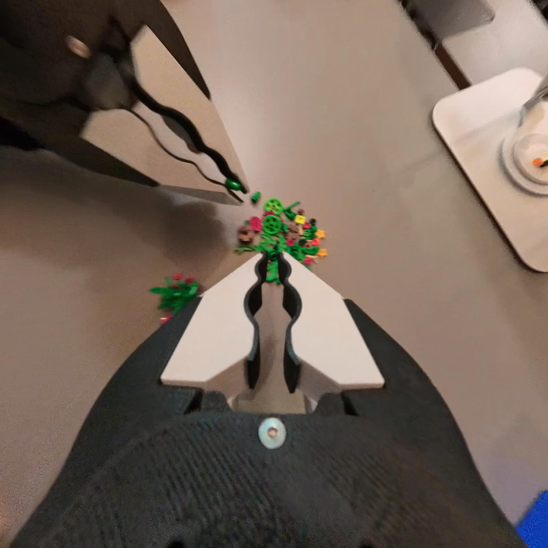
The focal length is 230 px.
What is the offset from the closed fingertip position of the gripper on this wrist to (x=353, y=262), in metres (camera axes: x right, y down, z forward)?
(0.081, 0.003, 0.080)

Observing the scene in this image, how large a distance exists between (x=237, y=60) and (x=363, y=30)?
0.164 m

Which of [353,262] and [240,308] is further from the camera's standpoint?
[353,262]

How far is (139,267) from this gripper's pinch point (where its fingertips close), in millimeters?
140

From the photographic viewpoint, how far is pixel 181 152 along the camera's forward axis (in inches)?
9.33

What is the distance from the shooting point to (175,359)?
0.070 meters

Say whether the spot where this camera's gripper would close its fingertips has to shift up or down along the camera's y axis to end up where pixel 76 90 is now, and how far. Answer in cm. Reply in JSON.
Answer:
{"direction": "up", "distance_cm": 7.3}

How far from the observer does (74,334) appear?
0.657 feet

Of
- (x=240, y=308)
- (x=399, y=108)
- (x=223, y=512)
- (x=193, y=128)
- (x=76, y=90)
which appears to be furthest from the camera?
(x=399, y=108)

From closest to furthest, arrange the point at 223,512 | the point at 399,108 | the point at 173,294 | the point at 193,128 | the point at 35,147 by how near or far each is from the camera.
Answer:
the point at 223,512 < the point at 193,128 < the point at 173,294 < the point at 35,147 < the point at 399,108

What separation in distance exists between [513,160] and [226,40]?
35.2 cm

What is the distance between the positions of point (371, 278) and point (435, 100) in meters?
0.235

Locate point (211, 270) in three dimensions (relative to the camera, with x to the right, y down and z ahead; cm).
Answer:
(-6.0, -0.4, 22.0)

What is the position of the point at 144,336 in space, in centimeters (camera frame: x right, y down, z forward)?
(-11.5, 5.5, 20.5)

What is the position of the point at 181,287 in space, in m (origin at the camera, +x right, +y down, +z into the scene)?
(-0.080, 0.012, 0.197)

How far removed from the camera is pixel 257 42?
26.7 cm

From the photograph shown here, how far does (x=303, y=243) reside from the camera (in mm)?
226

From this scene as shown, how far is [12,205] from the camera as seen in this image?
0.213m

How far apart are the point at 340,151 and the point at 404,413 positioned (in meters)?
0.262

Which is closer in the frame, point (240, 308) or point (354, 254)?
point (240, 308)

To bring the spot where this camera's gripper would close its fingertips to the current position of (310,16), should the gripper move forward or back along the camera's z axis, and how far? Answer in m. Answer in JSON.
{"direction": "forward", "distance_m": 0.127}

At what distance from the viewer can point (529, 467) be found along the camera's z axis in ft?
0.705

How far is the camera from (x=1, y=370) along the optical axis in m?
0.191

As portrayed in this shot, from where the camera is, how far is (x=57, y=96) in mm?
105

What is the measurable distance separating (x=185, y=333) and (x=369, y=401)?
2.33 inches

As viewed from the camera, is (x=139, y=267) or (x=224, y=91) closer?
(x=139, y=267)

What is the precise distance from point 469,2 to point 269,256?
1.482ft
